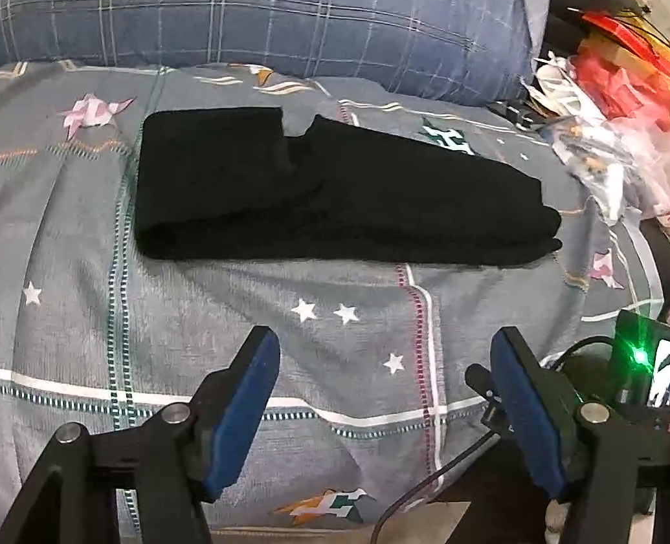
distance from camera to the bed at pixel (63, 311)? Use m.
0.226 metres

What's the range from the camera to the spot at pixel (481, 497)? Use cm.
31.9 centimetres

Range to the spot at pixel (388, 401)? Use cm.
29.0 centimetres

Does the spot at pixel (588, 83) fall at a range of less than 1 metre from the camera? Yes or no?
Yes

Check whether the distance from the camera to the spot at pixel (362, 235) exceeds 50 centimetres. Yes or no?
No

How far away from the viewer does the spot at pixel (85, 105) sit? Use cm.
33.8 centimetres

